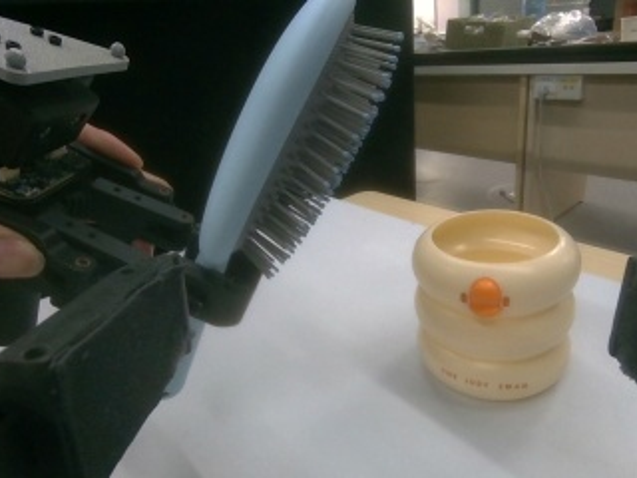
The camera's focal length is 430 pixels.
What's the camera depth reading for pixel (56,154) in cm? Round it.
Approx. 21 cm

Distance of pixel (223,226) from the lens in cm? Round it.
Approx. 16 cm

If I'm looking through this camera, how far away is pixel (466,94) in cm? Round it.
Approx. 176 cm

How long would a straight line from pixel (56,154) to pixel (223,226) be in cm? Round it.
Approx. 10 cm

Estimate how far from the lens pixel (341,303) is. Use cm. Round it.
Approx. 41 cm

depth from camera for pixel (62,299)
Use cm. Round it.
Approx. 19 cm

